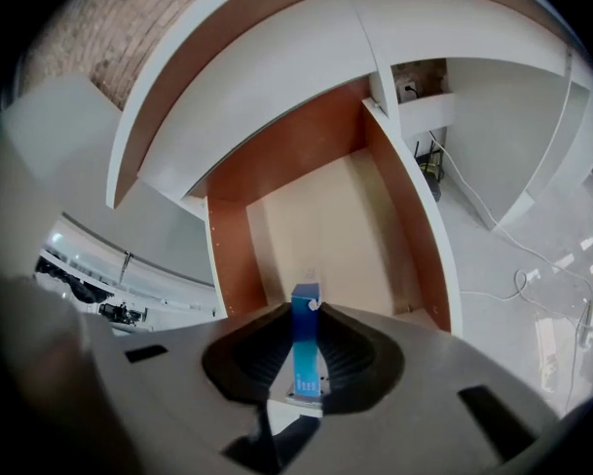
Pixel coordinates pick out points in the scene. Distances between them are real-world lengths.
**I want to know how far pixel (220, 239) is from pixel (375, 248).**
24.6 centimetres

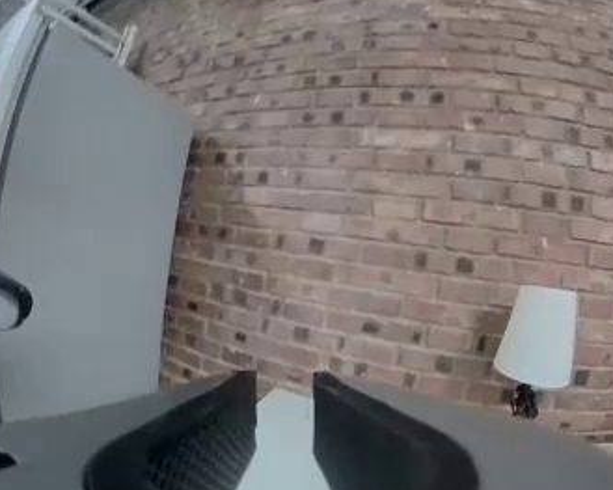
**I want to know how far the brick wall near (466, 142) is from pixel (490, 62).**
25.3 centimetres

